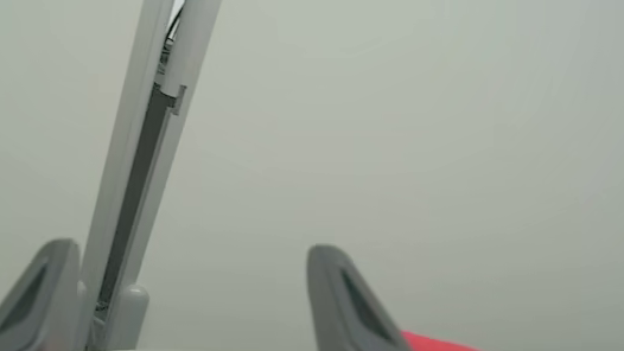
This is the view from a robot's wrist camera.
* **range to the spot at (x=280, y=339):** 82cm
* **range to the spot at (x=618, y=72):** 85cm
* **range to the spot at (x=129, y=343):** 71cm
